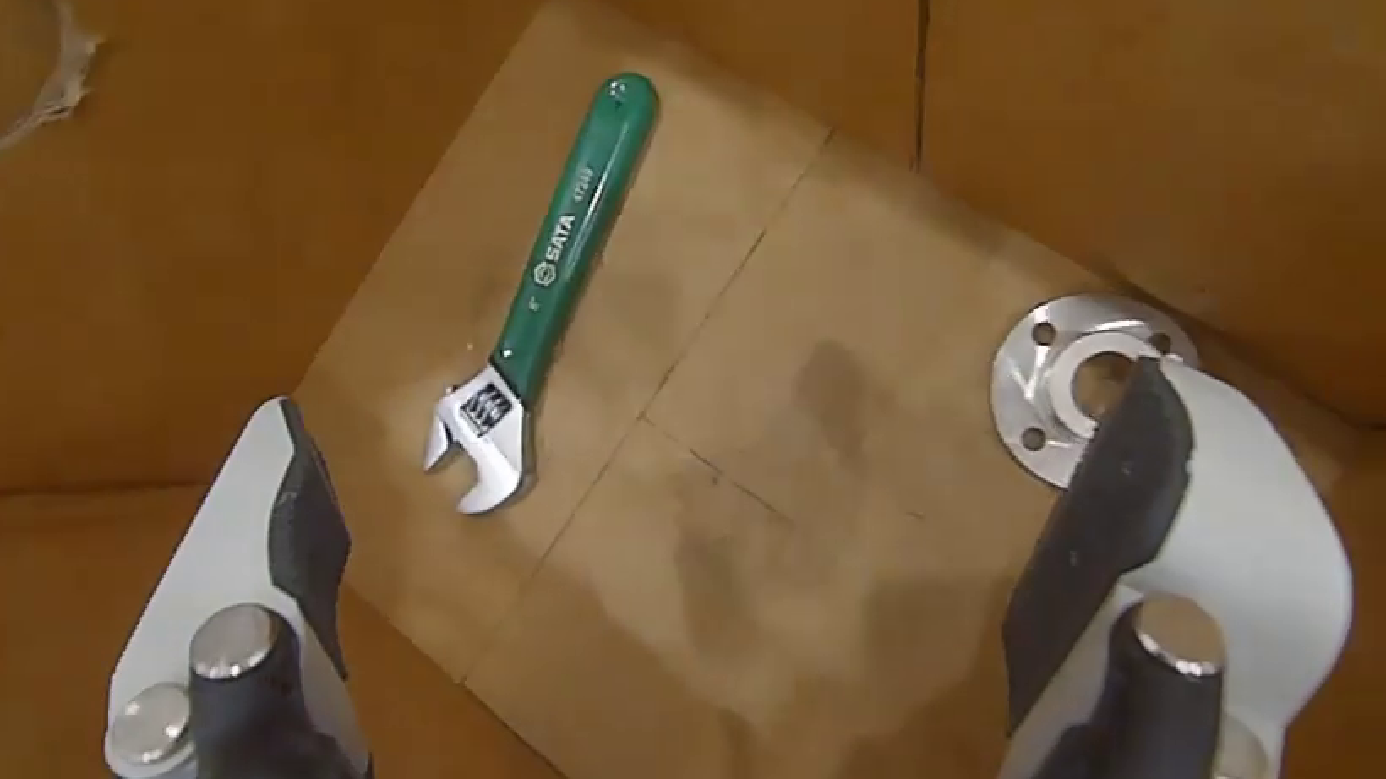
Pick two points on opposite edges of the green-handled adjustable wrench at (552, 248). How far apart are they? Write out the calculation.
Real span ≈ 15.1 cm
Edge pixels: (461, 512), (611, 78)
Span in the image = √((611 − 461)² + (512 − 78)²) = 459 px
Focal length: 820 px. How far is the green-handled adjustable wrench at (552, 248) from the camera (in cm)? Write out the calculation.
Depth = focal length × real span ÷ span in the image = 820 × 15.1 ÷ 459 = 27.0 cm
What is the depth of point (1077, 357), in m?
0.224
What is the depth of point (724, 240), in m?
0.264
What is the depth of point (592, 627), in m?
0.262
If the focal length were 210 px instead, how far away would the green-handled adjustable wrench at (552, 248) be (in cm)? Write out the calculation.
Depth = focal length × real span ÷ span in the image = 210 × 15.1 ÷ 459 = 6.9 cm
